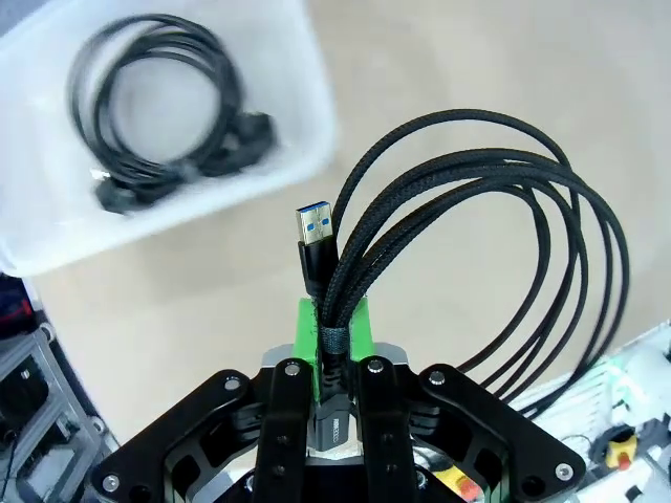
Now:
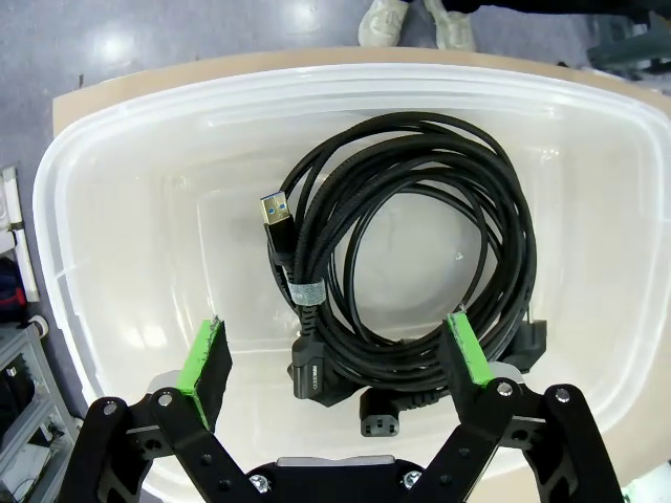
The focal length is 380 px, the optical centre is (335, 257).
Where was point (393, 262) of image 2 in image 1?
[158, 113]
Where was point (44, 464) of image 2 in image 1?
[66, 462]
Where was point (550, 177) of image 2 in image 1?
[261, 20]
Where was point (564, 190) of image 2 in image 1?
[273, 23]
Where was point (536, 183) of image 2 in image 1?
[251, 29]
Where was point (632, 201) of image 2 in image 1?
out of view
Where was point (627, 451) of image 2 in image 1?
hidden
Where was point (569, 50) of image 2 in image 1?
out of view
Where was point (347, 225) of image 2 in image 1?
moved
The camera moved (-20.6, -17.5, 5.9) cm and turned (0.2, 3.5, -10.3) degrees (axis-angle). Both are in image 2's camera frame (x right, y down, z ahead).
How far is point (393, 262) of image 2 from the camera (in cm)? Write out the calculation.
Match in image 1: (158, 113)
Lens distortion: too large to triangulate
Estimated depth ≈ 25.9 cm
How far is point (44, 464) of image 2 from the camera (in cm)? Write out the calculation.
Match in image 1: (66, 462)
Lens distortion: too large to triangulate
Estimated depth ≈ 105.3 cm
